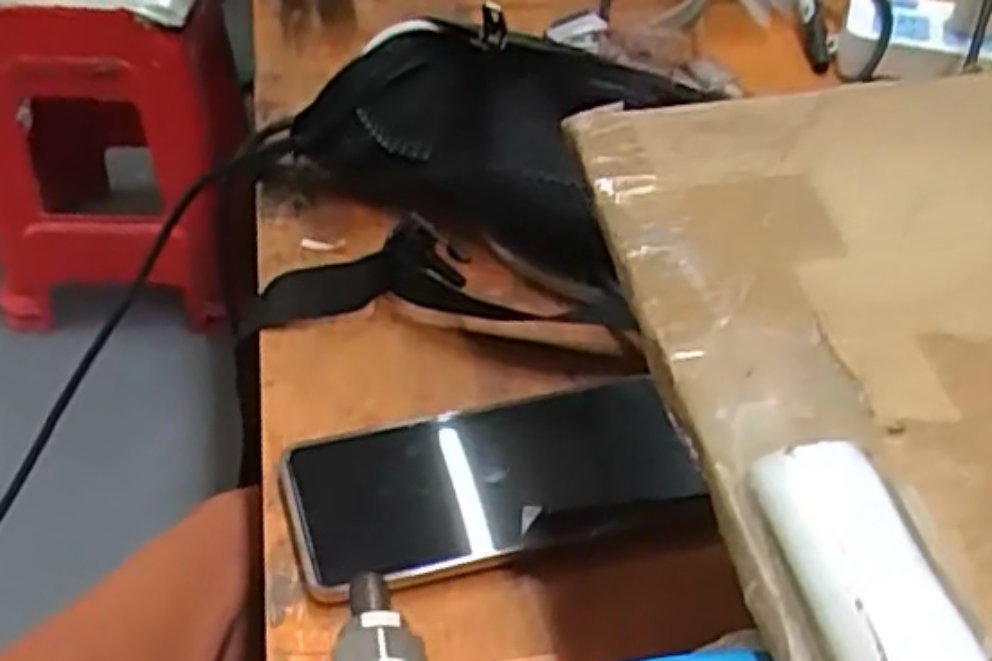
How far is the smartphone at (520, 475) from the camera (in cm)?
40.4
